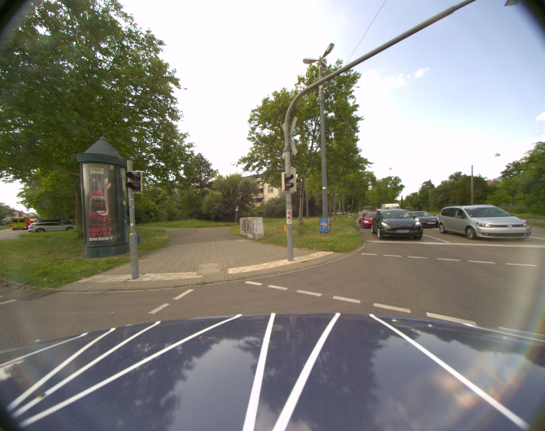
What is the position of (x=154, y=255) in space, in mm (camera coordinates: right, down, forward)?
(-5949, 1883, 9548)

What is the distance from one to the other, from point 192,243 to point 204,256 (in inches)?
199

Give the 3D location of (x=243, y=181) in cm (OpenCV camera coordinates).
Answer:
(-513, -624, 3300)

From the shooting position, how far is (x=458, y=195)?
4913 centimetres

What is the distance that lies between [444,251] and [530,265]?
216 cm

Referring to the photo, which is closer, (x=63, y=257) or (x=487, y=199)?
(x=63, y=257)

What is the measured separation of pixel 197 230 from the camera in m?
21.4

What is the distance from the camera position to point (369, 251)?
25.9 feet

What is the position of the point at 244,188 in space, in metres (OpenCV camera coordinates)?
(-5.08, -5.10, 33.63)

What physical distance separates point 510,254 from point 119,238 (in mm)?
15031

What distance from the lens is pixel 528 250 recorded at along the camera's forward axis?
686 cm

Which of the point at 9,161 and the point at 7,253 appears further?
the point at 9,161

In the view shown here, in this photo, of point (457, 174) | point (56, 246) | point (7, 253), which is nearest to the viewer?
point (7, 253)

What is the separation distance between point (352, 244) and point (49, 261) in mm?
12854

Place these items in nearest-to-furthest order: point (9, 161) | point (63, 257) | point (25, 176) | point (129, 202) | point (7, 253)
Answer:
point (129, 202) → point (63, 257) → point (7, 253) → point (9, 161) → point (25, 176)

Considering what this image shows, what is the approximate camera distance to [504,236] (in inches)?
313

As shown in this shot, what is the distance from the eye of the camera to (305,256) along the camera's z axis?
754 centimetres

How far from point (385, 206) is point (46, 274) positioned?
3429cm

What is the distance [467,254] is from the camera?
22.0ft

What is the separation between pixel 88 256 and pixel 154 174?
795 centimetres

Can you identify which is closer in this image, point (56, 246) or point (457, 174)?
point (56, 246)

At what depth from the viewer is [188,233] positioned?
19.8 metres

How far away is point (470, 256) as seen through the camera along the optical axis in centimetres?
656
